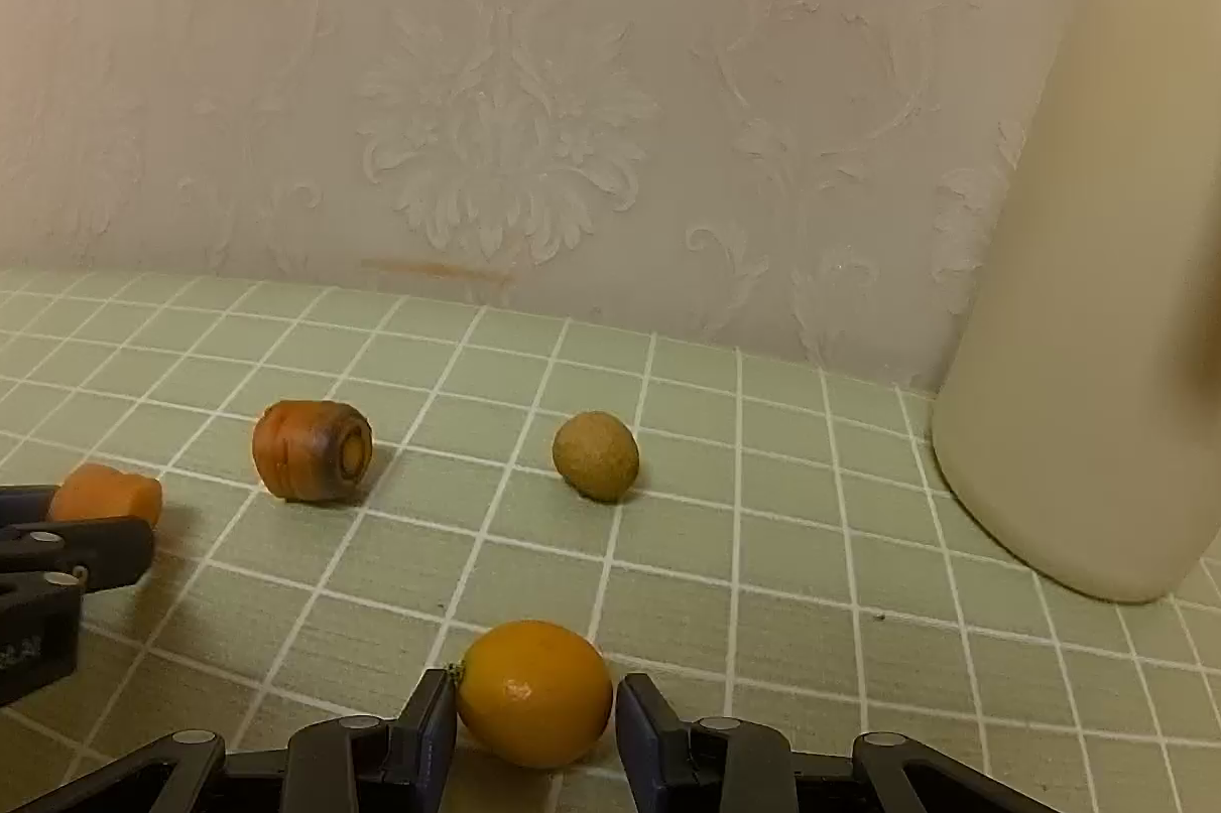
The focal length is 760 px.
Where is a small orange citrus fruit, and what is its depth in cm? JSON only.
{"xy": [535, 694], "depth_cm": 13.5}
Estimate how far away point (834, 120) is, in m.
0.270
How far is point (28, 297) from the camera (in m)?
0.334
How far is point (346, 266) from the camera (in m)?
0.364
